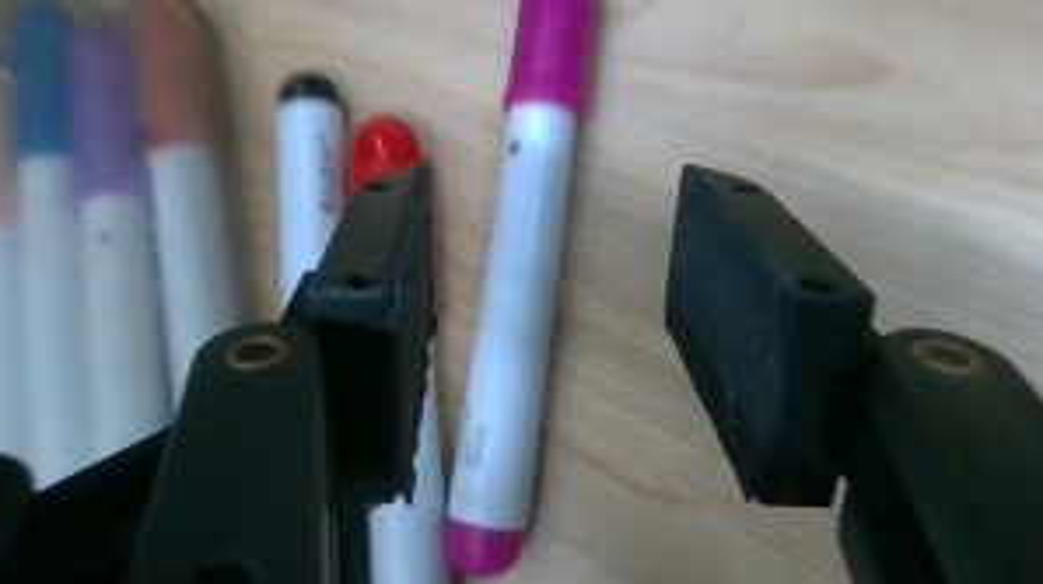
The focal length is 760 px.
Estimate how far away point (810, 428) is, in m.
0.077
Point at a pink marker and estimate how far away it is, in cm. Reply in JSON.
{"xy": [488, 522], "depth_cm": 13.8}
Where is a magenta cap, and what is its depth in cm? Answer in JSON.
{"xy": [554, 19], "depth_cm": 15.8}
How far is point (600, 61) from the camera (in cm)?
17.0
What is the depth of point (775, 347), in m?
0.076
